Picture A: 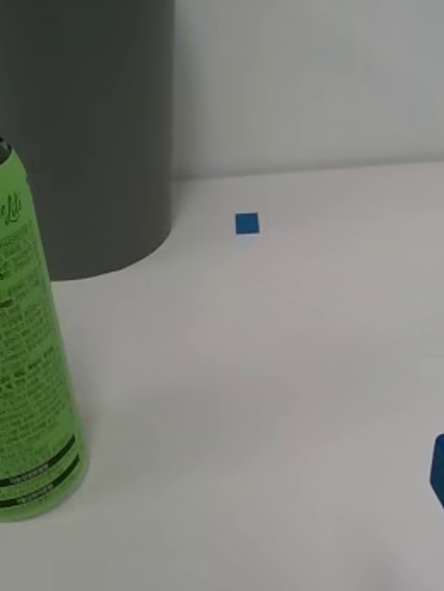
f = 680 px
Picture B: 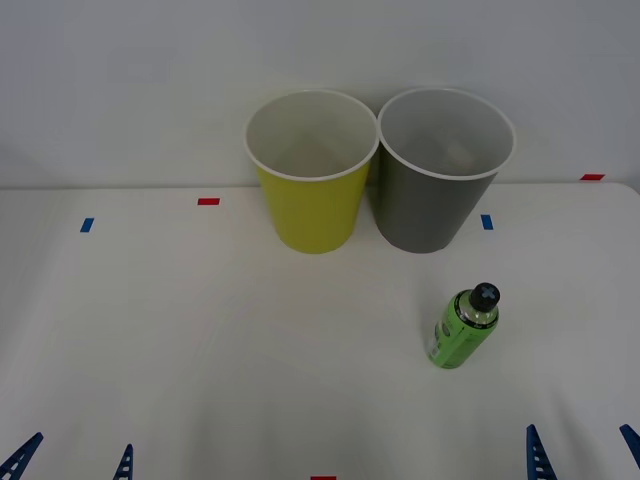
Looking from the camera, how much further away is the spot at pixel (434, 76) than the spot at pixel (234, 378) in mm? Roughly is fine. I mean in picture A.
227 millimeters.
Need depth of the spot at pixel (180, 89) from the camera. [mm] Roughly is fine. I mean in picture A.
599 millimeters.
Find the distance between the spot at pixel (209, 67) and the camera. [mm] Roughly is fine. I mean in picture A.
590 millimeters.
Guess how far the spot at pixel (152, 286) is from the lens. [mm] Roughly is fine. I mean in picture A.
472 millimeters.
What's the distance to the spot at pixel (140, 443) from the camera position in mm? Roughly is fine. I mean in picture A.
339 millimeters.
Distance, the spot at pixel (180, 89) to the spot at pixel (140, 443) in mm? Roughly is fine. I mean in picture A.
367 millimeters.
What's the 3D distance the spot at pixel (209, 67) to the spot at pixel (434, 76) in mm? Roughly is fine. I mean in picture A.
203 millimeters.
